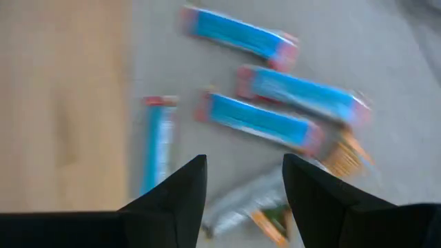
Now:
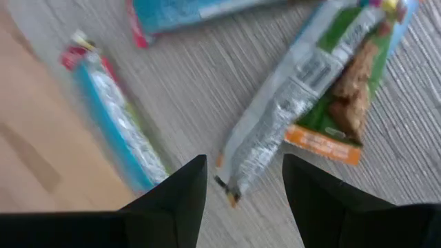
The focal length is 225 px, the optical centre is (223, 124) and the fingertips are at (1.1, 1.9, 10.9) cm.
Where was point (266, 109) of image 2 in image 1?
[250, 192]
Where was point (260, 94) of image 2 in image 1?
[251, 183]
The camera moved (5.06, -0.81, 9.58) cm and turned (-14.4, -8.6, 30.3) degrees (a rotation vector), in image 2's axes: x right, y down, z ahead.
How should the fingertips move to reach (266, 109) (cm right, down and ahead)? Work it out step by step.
Same point in image 1: (250, 192)
Lens distortion: small
With the camera's turn undone = (250, 192) rotated by (14.4, 8.6, -30.3) degrees = (299, 106)
Disparity in x = 299 - 266 = 33 px
Pixels from centre = 299 - 223 = 76 px
Depth = (focal length * move right - pixels from centre * move ahead) / disparity = (225 * 5.06 - 76 * 9.58) / 33 = (1138.5 - 728.08) / 33 = 410.42 / 33 = 12.4 cm
Right of the camera = (x - centre x) * depth / focal length = (266 - 223) * 12.4 / 225 = 2.4 cm
Down from the camera = (y - centre y) * depth / focal length = (109 - 124) * 12.4 / 225 = -0.8 cm
Offset = (right, down, depth) - fingertips = (2.4, -0.8, 12.4) - (1.1, 1.9, 10.9) = (1.3, -2.7, 1.5) cm
Would closing now pinch that exact spot? no
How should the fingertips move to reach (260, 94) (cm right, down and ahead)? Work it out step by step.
Same point in image 1: (251, 183)
Lens distortion: small
With the camera's turn undone = (251, 183) rotated by (14.4, 8.6, -30.3) degrees = (296, 98)
Disparity in x = 296 - 260 = 36 px
Pixels from centre = 296 - 223 = 73 px
Depth = (focal length * move right - pixels from centre * move ahead) / disparity = (225 * 5.06 - 73 * 9.58) / 36 = (1138.5 - 699.34) / 36 = 439.16 / 36 = 12.2 cm
Right of the camera = (x - centre x) * depth / focal length = (260 - 223) * 12.2 / 225 = 2.0 cm
Down from the camera = (y - centre y) * depth / focal length = (94 - 124) * 12.2 / 225 = -1.6 cm
Offset = (right, down, depth) - fingertips = (2.0, -1.6, 12.2) - (1.1, 1.9, 10.9) = (0.9, -3.5, 1.3) cm
Would closing now pinch that exact spot? no
